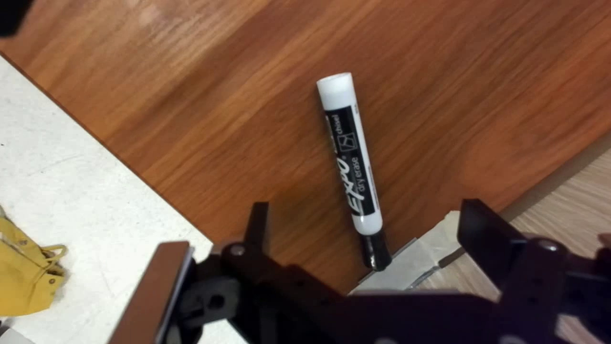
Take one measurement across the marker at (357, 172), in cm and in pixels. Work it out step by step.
True size ≈ 1.8 cm
Opposite edges: (340, 176), (371, 169)
Apparent size = √((371 − 340)² + (176 − 169)²) = 32 px
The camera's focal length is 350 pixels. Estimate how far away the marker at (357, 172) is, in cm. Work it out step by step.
Distance from the camera = focal length × true size / apparent size = 350 × 1.8 / 32 = 19.7 cm
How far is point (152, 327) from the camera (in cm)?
8.1
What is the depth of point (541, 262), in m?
0.103
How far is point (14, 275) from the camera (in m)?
0.901
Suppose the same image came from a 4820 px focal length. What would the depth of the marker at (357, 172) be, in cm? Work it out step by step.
Distance from the camera = focal length × true size / apparent size = 4820 × 1.8 / 32 = 271.1 cm
